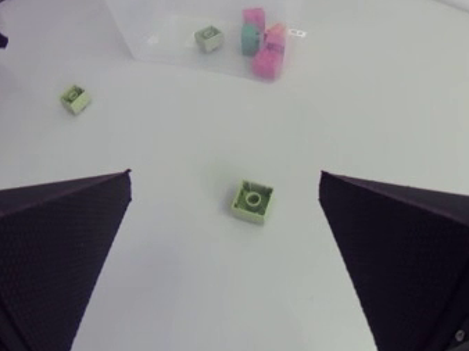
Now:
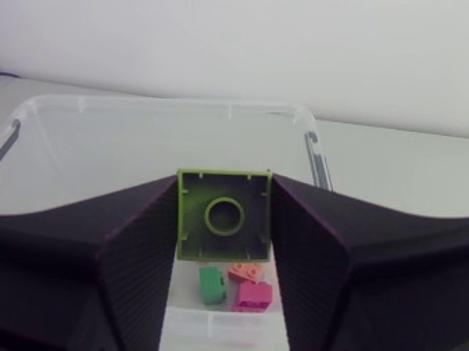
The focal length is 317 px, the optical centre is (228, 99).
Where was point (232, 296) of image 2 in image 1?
[263, 51]
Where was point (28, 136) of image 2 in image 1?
out of view
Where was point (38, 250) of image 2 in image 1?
on the gripper
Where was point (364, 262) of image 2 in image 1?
on the gripper
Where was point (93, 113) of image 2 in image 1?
out of view
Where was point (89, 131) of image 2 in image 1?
out of view
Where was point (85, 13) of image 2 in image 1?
out of view
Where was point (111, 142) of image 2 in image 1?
out of view
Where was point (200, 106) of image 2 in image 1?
out of view
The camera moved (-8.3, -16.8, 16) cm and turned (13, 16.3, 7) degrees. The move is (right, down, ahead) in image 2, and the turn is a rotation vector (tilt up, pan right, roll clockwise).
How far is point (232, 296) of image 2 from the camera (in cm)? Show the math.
Same point in image 1: (263, 51)
Lens distortion: too large to triangulate
Depth by eye ≈ 28.1 cm
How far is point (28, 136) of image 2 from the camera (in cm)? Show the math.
Same point in image 1: out of view, so can't triangulate
Depth by eye ≈ 26.8 cm
